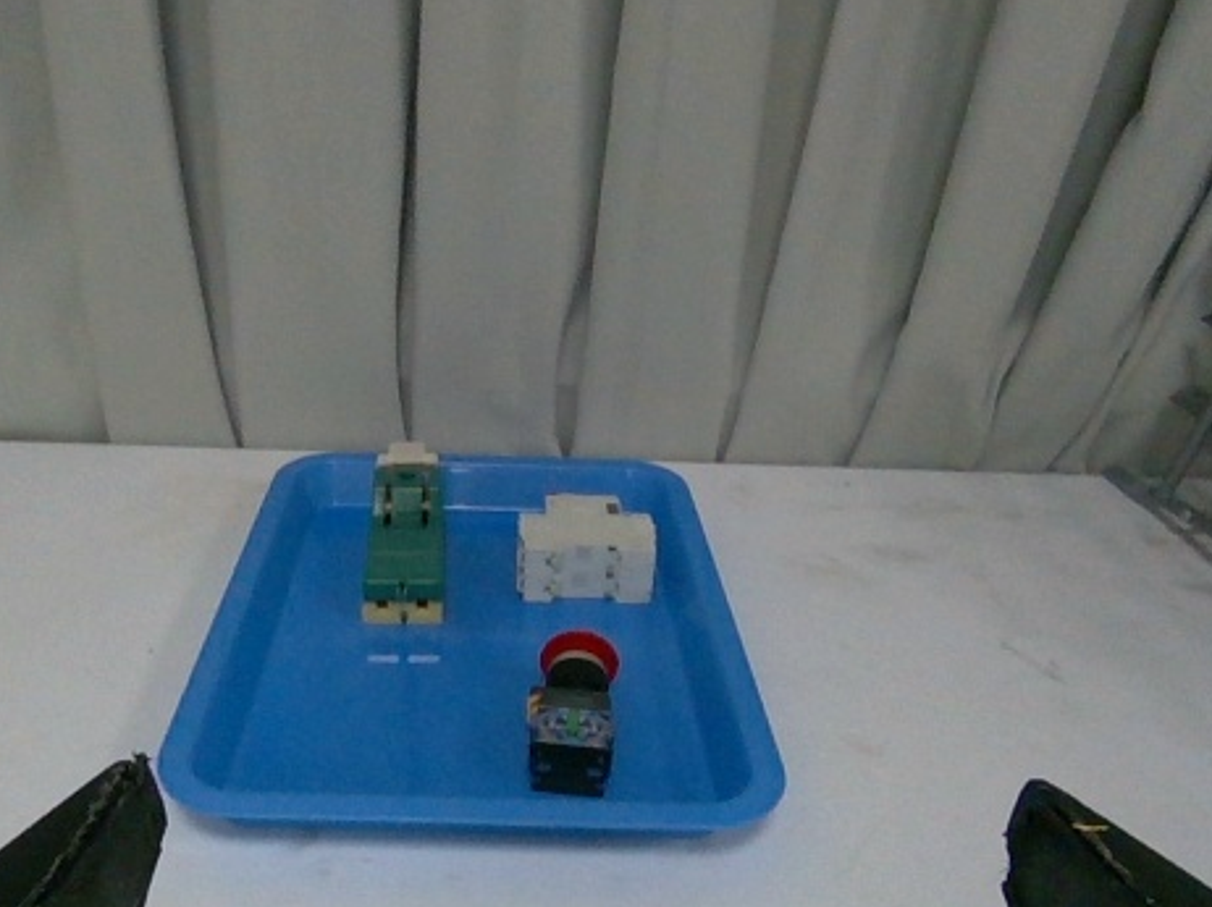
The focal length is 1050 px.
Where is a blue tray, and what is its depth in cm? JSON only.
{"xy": [318, 719], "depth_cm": 50.5}
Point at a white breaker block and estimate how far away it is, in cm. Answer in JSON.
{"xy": [586, 549], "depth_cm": 57.7}
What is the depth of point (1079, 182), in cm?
63.6
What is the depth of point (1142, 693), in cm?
53.4
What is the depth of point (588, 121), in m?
0.61
